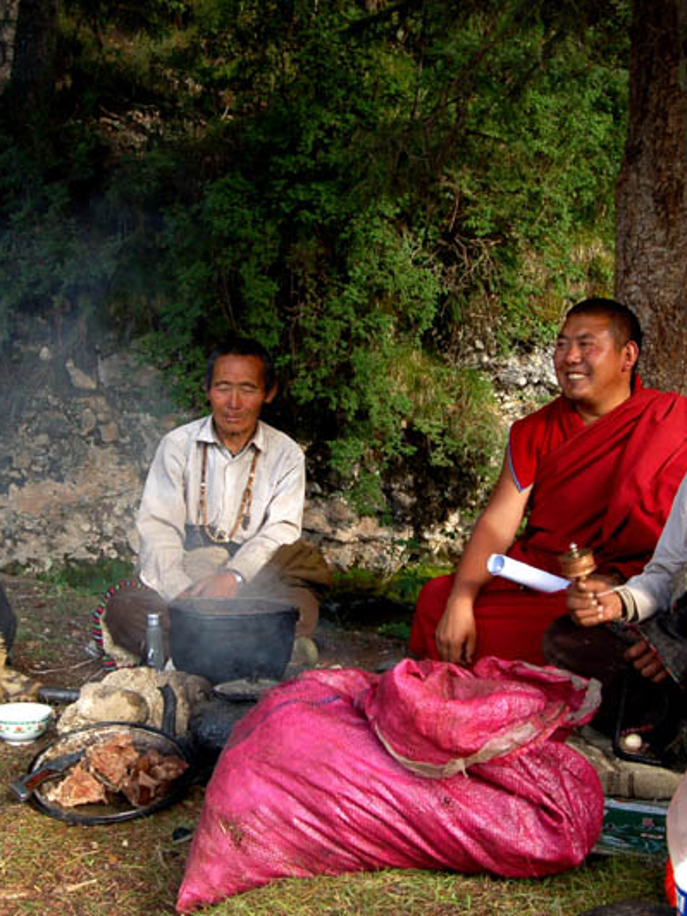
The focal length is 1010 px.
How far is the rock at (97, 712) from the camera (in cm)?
366.6
